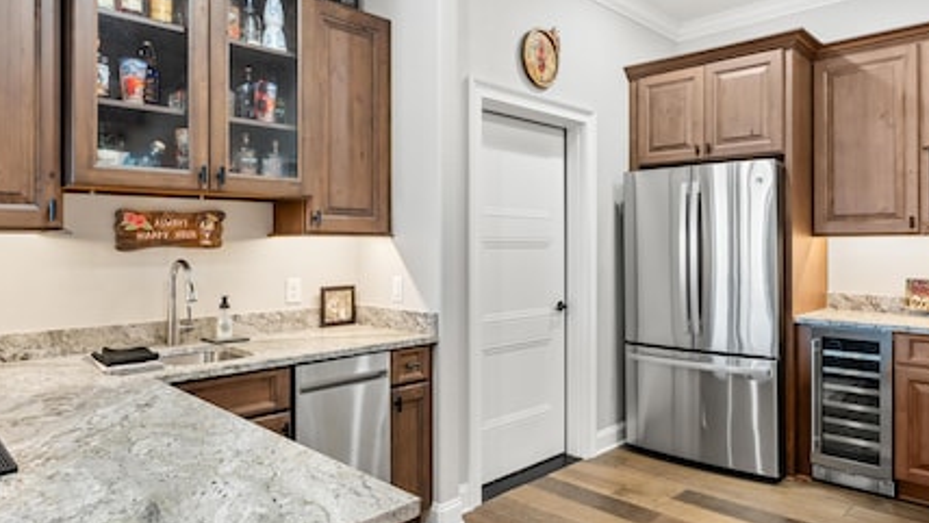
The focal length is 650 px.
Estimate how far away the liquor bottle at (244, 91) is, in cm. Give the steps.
Opposite edges: (245, 65), (245, 118)
Actual size ≈ 22.2 cm
Apparent size = 118 − 65 = 53 px
Depth = focal length × actual size / apparent size = 650 × 22.2 / 53 = 272.3 cm
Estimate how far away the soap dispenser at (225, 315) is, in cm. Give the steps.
Opposite edges: (225, 295), (224, 340)
Actual size ≈ 20.5 cm
Apparent size = √((225 − 224)² + (340 − 295)²) = 45 px
Depth = focal length × actual size / apparent size = 650 × 20.5 / 45 = 296.1 cm
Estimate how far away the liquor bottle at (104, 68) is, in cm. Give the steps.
Opposite edges: (100, 39), (102, 97)
Actual size ≈ 20.8 cm
Apparent size = √((102 − 100)² + (97 − 39)²) = 58 px
Depth = focal length × actual size / apparent size = 650 × 20.8 / 58 = 233.1 cm
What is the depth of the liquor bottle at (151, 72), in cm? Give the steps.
Opposite edges: (147, 39), (153, 104)
Actual size ≈ 24.6 cm
Apparent size = √((153 − 147)² + (104 − 39)²) = 65 px
Depth = focal length × actual size / apparent size = 650 × 24.6 / 65 = 246.0 cm
